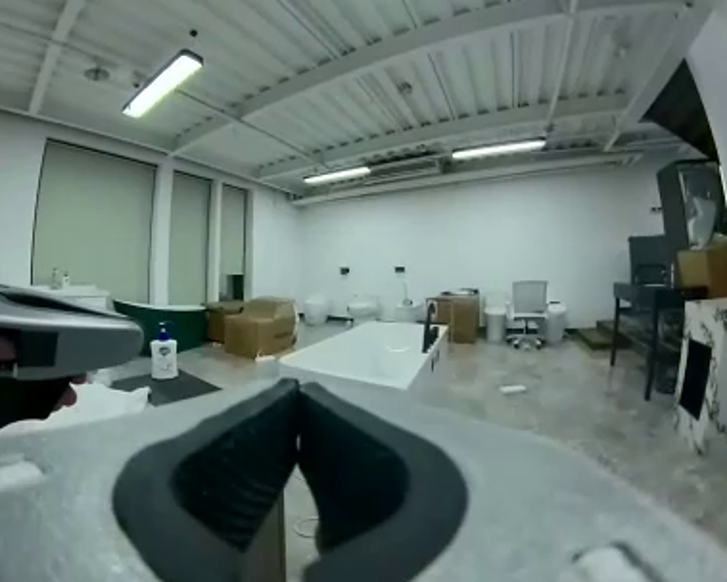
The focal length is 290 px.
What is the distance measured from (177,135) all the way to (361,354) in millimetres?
3602

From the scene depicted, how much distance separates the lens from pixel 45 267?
2.010 m

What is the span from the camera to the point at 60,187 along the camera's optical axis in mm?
2025

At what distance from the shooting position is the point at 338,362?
68.54 inches

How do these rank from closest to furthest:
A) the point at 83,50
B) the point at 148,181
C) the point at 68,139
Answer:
the point at 83,50 < the point at 68,139 < the point at 148,181

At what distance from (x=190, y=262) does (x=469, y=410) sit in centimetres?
402.6

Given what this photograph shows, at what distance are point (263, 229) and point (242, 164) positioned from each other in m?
1.320

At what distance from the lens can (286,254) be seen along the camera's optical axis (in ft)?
18.887

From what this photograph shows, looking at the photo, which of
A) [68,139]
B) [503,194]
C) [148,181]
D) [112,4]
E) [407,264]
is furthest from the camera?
[407,264]

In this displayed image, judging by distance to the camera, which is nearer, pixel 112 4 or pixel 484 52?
pixel 112 4

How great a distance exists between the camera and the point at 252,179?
14.763 ft

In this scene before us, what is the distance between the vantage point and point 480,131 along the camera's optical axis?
3178 millimetres

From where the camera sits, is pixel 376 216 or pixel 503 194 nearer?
pixel 503 194

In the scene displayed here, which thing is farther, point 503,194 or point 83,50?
point 503,194

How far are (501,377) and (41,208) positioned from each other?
5.207 metres

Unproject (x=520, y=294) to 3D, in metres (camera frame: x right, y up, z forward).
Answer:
(2.045, -0.094, 3.752)

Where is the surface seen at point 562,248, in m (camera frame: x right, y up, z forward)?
(3.131, 0.544, 4.278)

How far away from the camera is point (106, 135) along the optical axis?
221.7cm

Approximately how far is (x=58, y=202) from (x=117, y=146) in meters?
1.049

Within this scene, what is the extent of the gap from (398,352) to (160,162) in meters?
3.848

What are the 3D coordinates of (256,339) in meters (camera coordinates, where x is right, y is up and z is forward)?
(-1.217, -0.585, 3.234)

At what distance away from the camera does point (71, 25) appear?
0.773 metres

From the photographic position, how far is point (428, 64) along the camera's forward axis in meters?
2.173
